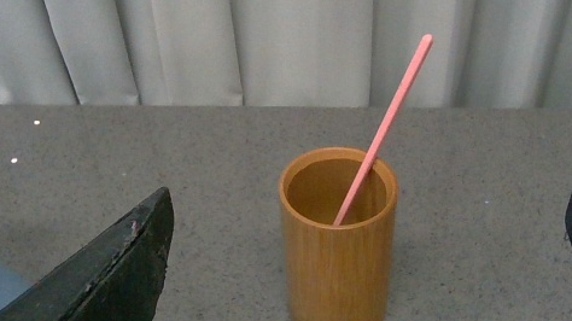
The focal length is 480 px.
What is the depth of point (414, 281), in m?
0.407
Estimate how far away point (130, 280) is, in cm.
8.1
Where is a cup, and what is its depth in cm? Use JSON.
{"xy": [337, 264], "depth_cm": 30.8}
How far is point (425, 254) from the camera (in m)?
0.431
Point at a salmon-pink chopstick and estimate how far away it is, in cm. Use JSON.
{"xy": [425, 44], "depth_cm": 32.0}
